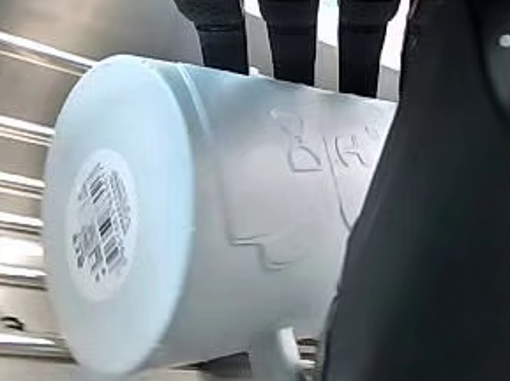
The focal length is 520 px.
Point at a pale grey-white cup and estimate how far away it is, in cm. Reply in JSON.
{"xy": [168, 212], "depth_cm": 9.0}
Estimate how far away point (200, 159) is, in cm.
9.0
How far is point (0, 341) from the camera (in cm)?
15.2
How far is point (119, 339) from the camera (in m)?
0.095
